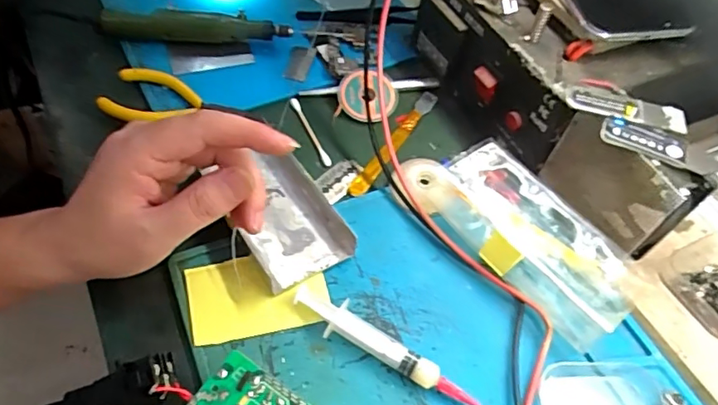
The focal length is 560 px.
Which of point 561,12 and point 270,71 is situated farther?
point 270,71

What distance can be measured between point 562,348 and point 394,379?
98mm

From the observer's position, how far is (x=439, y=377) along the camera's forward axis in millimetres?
304

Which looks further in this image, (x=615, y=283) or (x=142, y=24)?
(x=142, y=24)

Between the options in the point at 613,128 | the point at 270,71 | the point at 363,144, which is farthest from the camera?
the point at 270,71

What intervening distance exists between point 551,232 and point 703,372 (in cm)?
11.9

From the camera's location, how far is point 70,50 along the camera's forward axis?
1.448ft

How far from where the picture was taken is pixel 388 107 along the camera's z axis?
0.430m

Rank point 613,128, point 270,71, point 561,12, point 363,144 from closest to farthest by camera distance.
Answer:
point 613,128 → point 561,12 → point 363,144 → point 270,71

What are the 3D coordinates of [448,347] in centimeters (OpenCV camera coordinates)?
(5.2, 8.4, 32.5)

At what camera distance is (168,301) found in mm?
322

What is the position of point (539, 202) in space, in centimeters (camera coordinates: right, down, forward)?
(11.2, 0.0, 35.2)

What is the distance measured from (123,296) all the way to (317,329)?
0.117 metres

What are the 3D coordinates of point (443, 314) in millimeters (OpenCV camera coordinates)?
(51, 68, 338)

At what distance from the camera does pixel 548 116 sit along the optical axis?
0.351m

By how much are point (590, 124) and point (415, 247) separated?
0.128 meters

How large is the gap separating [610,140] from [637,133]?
0.014 m

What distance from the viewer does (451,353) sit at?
32.3cm

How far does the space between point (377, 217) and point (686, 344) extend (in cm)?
20.3

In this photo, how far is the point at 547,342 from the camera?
0.325m

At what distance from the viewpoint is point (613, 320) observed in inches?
12.04

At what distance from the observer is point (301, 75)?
0.452m
